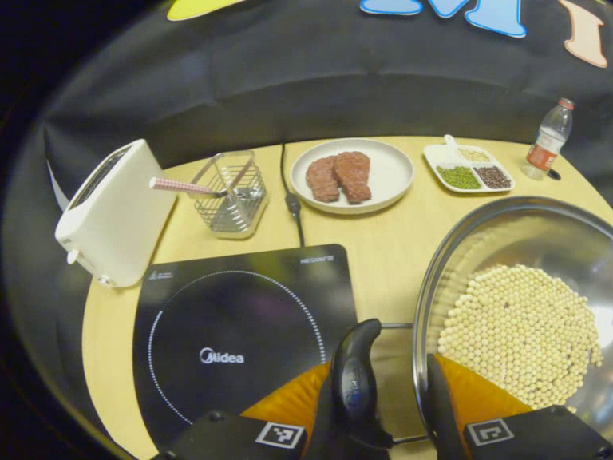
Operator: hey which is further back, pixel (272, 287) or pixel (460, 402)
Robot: pixel (272, 287)
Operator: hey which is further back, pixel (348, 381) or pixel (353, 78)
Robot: pixel (353, 78)
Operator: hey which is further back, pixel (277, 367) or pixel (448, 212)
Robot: pixel (448, 212)
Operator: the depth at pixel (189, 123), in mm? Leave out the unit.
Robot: 522
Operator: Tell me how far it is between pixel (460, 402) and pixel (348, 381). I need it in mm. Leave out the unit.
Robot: 52
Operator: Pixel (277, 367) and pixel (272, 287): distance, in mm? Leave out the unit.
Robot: 97
